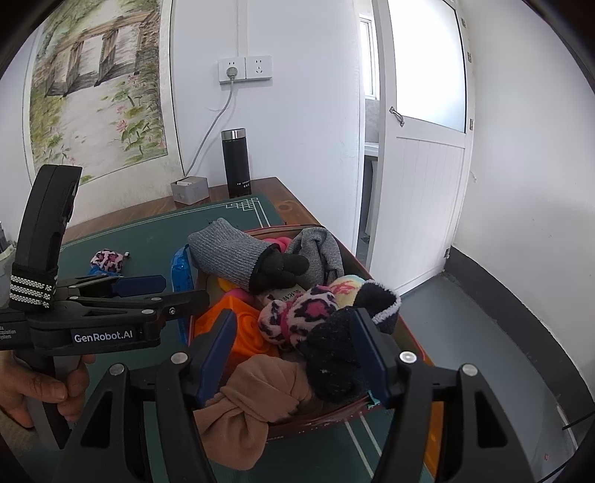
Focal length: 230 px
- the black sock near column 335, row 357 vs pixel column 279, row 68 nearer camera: black sock near column 335, row 357
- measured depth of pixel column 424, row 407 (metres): 0.05
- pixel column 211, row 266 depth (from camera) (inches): 8
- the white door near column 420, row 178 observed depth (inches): 35
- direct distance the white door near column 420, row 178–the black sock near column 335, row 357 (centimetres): 102
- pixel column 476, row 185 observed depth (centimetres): 101
